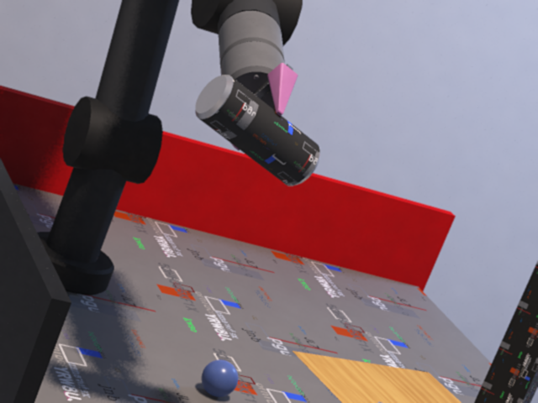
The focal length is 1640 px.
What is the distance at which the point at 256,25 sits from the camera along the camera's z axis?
174.7 cm

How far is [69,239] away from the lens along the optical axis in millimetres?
2043

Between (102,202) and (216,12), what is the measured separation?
350mm

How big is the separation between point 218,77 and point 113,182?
43.1 cm

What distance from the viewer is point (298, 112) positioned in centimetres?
455.1

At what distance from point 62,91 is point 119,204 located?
2147mm

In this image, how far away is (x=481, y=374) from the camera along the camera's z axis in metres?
2.35

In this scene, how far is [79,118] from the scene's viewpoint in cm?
202.4

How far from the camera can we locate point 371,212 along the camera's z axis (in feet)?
8.46

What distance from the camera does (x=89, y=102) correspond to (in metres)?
2.00

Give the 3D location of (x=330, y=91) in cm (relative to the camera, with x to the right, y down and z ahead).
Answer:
(17.1, -30.6, 453.6)

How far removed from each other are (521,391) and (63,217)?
0.60 m

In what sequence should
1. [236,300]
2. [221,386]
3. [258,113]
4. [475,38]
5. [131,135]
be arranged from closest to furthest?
1. [258,113]
2. [221,386]
3. [131,135]
4. [236,300]
5. [475,38]

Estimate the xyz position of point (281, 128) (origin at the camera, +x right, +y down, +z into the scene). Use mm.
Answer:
(12, -74, 1642)

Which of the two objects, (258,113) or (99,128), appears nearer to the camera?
(258,113)

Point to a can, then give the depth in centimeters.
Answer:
(257, 130), 162.7 centimeters

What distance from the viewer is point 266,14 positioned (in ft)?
5.82
